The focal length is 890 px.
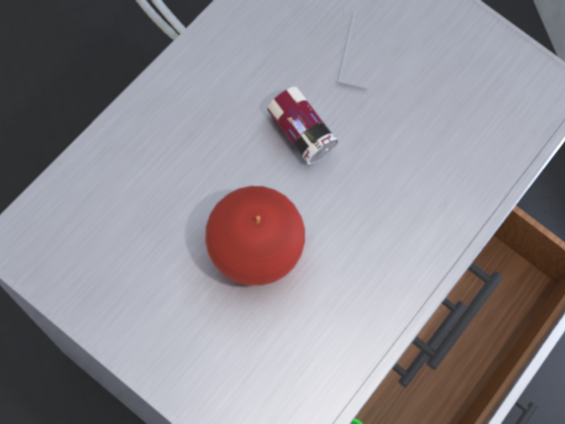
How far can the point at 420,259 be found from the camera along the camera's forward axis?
0.769 m

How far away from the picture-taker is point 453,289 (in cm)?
115.6

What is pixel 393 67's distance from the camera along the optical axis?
826 millimetres

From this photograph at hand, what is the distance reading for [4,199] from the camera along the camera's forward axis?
128.8 cm

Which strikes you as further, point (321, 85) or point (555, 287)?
point (555, 287)

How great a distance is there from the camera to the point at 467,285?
1159mm

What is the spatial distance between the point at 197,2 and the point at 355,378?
2.780 feet

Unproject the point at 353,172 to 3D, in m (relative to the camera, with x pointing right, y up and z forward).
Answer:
(0.063, 0.035, 0.790)

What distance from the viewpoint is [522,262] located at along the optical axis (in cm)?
117.5

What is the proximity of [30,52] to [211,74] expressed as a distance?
64.9cm

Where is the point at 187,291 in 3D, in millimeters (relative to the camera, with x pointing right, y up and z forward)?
(-79, -66, 745)

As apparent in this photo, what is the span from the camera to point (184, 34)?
820 millimetres

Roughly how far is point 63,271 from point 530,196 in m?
0.832

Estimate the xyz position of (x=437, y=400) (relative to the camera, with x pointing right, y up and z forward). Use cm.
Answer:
(19.4, -23.5, 110.9)

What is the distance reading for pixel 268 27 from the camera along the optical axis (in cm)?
82.9

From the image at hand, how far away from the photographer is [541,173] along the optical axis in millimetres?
1366

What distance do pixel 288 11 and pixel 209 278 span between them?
0.875 feet

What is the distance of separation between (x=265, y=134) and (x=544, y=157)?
25.9 cm

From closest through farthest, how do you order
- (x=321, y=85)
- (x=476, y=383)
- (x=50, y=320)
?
1. (x=50, y=320)
2. (x=321, y=85)
3. (x=476, y=383)

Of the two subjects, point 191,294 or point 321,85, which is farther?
point 321,85

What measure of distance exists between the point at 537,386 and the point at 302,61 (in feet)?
2.231

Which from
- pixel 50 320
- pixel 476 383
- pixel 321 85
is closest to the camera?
pixel 50 320
